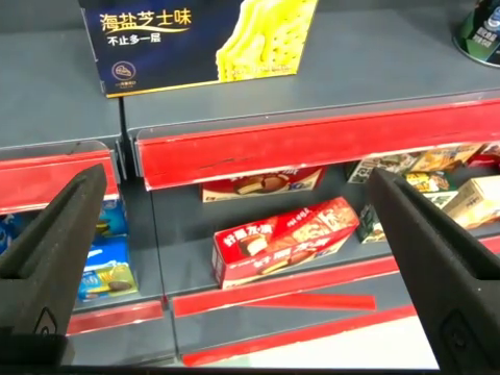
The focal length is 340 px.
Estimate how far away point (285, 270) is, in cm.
58.1
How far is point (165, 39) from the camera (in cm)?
22.5
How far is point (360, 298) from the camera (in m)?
0.92
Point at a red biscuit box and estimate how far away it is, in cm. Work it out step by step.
Position in the image: (264, 246)
Edge pixels: (213, 262), (357, 221)
Span in the image = sqrt((357 - 213)^2 + (262 - 221)^2) = 150 px
Real span ≈ 23.5 cm
Distance = focal length * real span / span in the image = 340 * 23.5 / 150 = 53.3 cm
